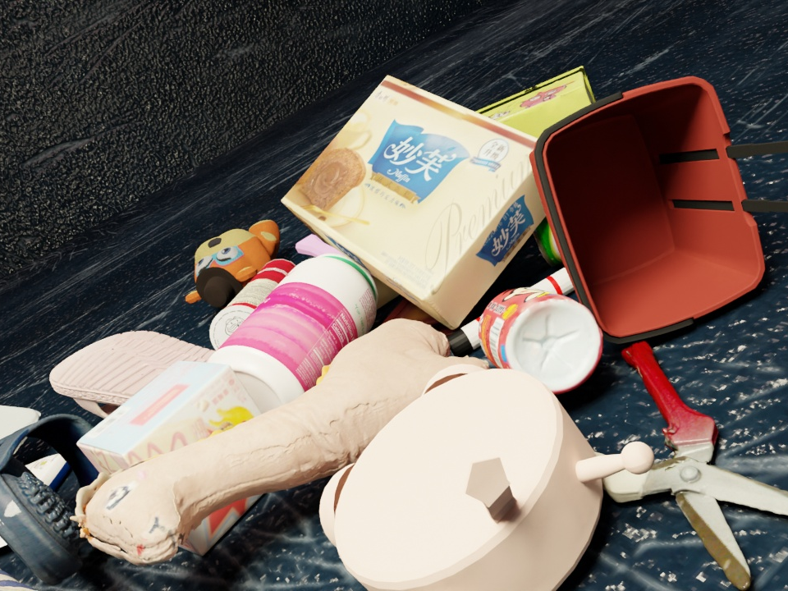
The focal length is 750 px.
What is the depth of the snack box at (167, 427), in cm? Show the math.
Edge pixels: (136, 392), (251, 506)
Actual size across the line of sight ≈ 11.5 cm
Size in pixels = √((251 - 136)² + (506 - 392)²) = 162 px
Depth = focal length · actual size / size in pixels = 750 · 11.5 / 162 = 53.2 cm
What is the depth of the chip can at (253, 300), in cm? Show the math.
Edge pixels: (286, 259), (209, 340)
Actual size across the line of sight ≈ 11.4 cm
Size in pixels = √((286 - 209)² + (340 - 259)²) = 112 px
Depth = focal length · actual size / size in pixels = 750 · 11.4 / 112 = 76.3 cm
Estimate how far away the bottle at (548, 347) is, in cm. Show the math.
Edge pixels: (484, 309), (598, 362)
Actual size across the line of sight ≈ 8.3 cm
Size in pixels = √((598 - 484)² + (362 - 309)²) = 126 px
Depth = focal length · actual size / size in pixels = 750 · 8.3 / 126 = 49.4 cm
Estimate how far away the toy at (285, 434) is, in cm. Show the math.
Edge pixels: (90, 543), (449, 350)
Actual size across the line of sight ≈ 26.9 cm
Size in pixels = √((449 - 90)² + (543 - 350)²) = 408 px
Depth = focal length · actual size / size in pixels = 750 · 26.9 / 408 = 49.4 cm
